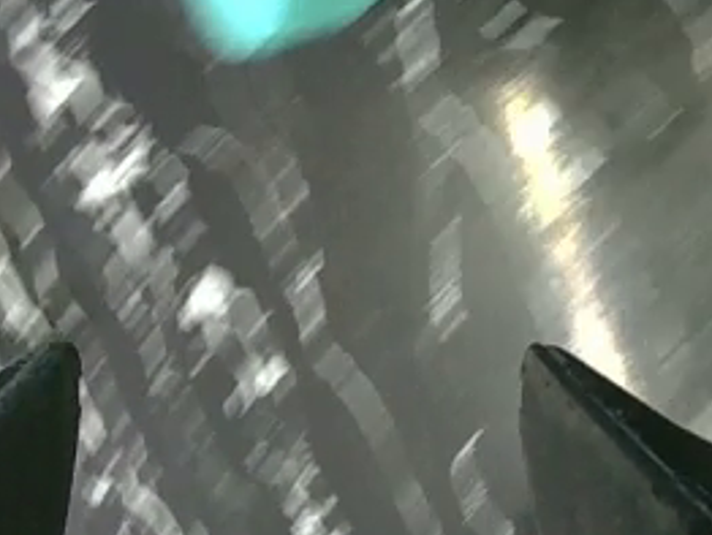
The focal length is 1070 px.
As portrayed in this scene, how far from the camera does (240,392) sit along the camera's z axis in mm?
328

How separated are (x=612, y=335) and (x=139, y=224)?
159 millimetres

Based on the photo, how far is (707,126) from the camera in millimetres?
190

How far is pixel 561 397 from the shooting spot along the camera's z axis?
0.128 m

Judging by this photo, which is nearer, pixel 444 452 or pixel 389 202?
pixel 389 202

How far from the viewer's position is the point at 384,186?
0.249 m

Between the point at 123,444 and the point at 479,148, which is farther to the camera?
the point at 123,444

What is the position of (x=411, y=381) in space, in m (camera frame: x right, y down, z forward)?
(0.014, 0.029, 0.272)

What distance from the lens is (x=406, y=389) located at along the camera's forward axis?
0.275 m

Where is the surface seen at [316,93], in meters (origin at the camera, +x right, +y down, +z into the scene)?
(-0.009, -0.041, 0.250)

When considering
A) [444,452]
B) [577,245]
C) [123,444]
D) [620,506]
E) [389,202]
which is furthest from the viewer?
[123,444]

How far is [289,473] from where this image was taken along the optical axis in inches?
12.98

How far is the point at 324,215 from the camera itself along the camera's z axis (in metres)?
0.268

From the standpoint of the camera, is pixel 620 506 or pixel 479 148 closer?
pixel 620 506

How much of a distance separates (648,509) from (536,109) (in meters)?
0.127

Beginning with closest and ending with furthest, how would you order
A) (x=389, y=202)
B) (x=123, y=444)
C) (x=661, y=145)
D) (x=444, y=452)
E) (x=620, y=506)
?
(x=620, y=506) < (x=661, y=145) < (x=389, y=202) < (x=444, y=452) < (x=123, y=444)

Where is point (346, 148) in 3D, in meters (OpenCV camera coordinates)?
(-0.002, -0.028, 0.252)

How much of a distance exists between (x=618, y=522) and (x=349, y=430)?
19.6 centimetres

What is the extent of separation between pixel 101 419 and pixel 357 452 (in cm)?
13.9

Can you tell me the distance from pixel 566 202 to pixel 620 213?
0.039ft

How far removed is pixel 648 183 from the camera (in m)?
0.203

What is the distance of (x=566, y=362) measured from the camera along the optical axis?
0.137m

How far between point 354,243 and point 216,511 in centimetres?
14.9
